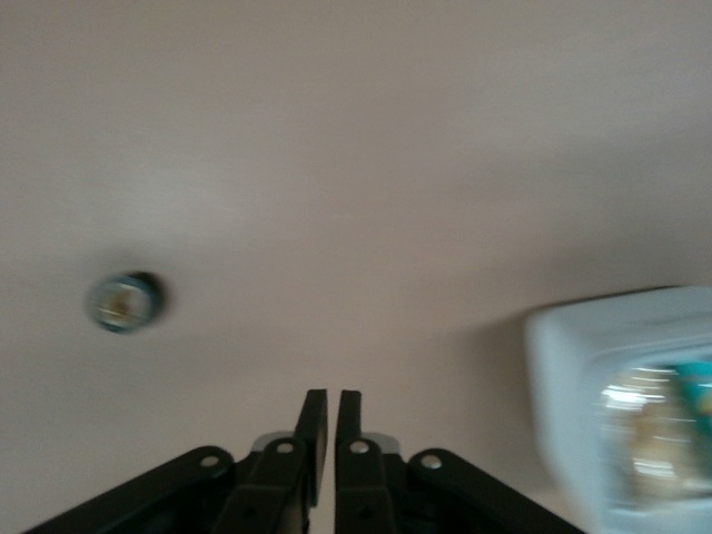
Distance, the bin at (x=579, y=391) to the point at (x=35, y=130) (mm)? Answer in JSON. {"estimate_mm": 445}
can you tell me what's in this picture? it's a blurry view of a plain pale surface with a small round object on the left, a whitish container holding shiny and teal stuff on the right, and black gripper fingers at the bottom.
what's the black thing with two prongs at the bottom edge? it looks like the robot's own gripper, with its two fingers nearly closed.
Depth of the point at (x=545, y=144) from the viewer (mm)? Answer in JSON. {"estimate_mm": 327}
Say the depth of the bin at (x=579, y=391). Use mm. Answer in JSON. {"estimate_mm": 264}
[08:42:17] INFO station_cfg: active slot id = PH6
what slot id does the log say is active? the active slot id is PH6.
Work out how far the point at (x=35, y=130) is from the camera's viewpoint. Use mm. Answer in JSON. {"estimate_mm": 343}
